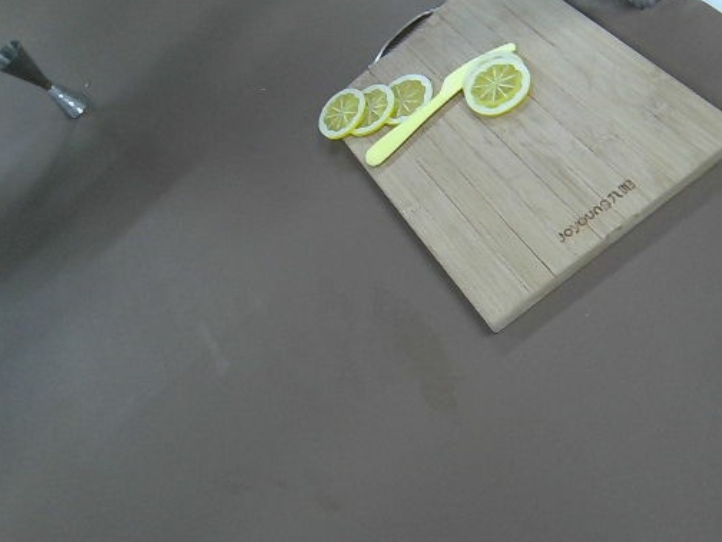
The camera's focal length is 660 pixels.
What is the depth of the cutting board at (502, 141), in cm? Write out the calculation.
Physical span: about 23.7 cm
Opposite edges: (406, 218), (625, 45)
Apparent span = sqrt((625 - 406)^2 + (218 - 45)^2) = 279 px
Distance from the camera = focal length * physical span / apparent span = 660 * 23.7 / 279 = 56.1 cm
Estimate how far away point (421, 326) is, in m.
0.57
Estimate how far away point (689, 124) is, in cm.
51.3
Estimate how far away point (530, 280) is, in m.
0.52
